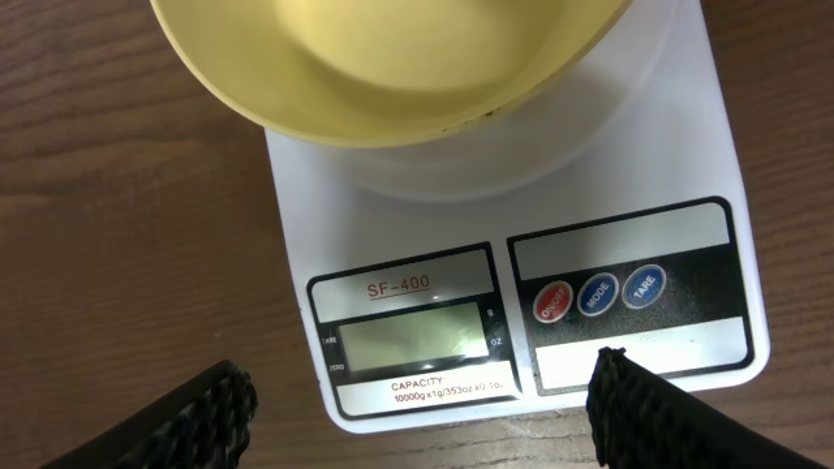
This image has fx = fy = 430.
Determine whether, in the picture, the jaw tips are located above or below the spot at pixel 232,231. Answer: Below.
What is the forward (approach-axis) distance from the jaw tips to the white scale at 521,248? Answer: 5.4cm.
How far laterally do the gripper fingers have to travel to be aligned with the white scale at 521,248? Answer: Right 3.5cm.
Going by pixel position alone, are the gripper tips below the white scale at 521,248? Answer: Yes.
